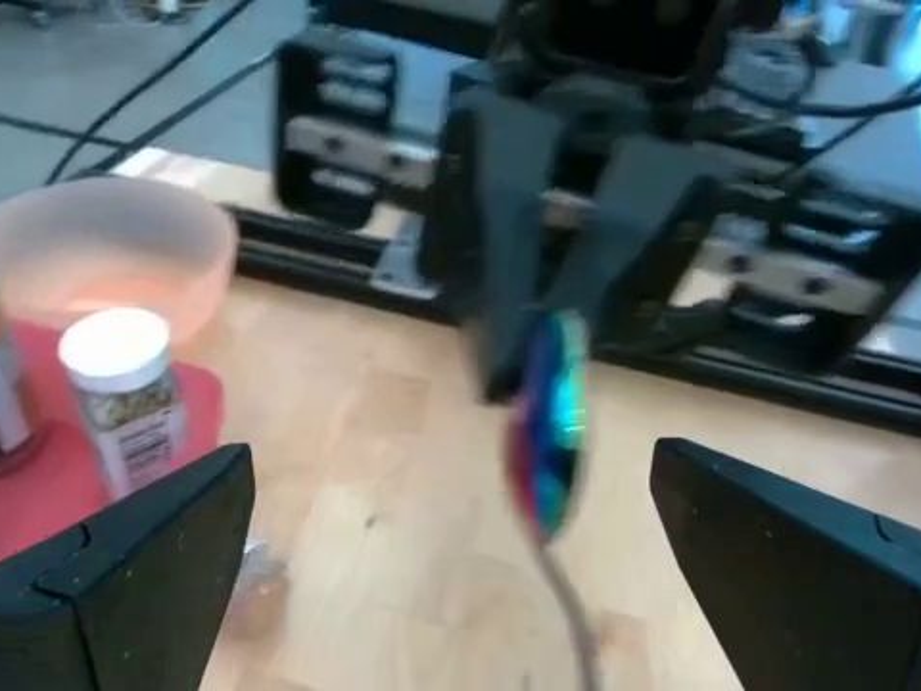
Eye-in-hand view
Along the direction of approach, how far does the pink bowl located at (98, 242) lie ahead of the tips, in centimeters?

37.2 centimeters

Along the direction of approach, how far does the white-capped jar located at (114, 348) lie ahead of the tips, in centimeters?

16.0 centimeters

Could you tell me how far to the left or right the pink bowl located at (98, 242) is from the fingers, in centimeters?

left: 23.3 centimeters

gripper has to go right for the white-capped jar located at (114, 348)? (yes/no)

no

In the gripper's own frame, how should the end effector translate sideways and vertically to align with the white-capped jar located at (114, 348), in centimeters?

left: 13.2 centimeters, then down: 3.6 centimeters

